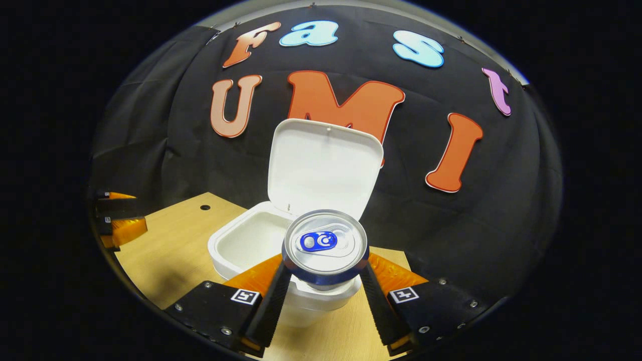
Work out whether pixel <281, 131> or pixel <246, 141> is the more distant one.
Pixel <246, 141>
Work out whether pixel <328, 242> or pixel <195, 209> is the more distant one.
Pixel <195, 209>
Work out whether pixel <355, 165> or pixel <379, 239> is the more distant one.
Pixel <379, 239>
